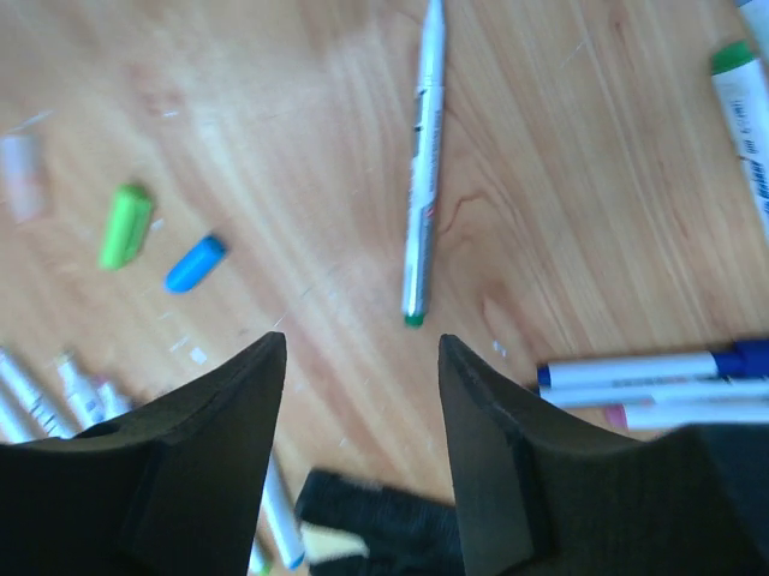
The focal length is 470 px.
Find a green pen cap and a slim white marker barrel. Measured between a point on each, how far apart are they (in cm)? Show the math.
Green pen cap: pixel (132, 204), depth ≈ 20.7 cm
Slim white marker barrel: pixel (607, 371), depth ≈ 20.3 cm
Gap in the image plane ≈ 22.2 cm
Depth gap = 20.7 - 20.3 = 0.4 cm
Straight-line distance = √(gap in the image plane² + depth gap²) = √(22.2² + 0.4²) = 22.2 cm
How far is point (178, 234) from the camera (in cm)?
21.9
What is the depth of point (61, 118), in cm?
20.6
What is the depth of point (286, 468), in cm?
26.2
